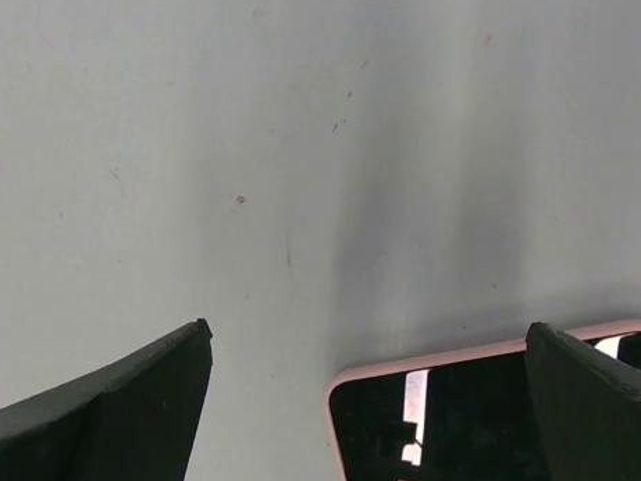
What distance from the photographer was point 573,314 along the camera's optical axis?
226mm

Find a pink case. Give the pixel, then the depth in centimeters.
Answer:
[335, 417], 24.8 centimeters

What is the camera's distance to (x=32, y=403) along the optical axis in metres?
0.097

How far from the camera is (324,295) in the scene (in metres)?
0.259

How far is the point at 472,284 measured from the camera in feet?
0.784

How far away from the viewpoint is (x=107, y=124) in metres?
0.293

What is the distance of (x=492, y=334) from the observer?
0.776 feet

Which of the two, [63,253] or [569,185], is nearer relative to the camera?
[569,185]

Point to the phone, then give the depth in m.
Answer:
[463, 439], 0.232 m

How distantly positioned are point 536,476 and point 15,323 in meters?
0.283

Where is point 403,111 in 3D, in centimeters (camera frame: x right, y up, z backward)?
(3.8, 5.8, -24.8)

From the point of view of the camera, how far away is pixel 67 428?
85 mm

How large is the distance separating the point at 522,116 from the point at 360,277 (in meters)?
0.101

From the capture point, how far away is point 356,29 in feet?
0.833

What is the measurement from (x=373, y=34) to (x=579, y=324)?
0.523 ft

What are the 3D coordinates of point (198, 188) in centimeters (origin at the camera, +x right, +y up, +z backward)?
(-6.0, 2.5, -27.8)

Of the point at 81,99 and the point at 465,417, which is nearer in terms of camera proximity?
the point at 465,417

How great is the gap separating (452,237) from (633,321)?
0.085 meters

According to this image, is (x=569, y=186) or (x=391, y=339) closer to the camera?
(x=569, y=186)
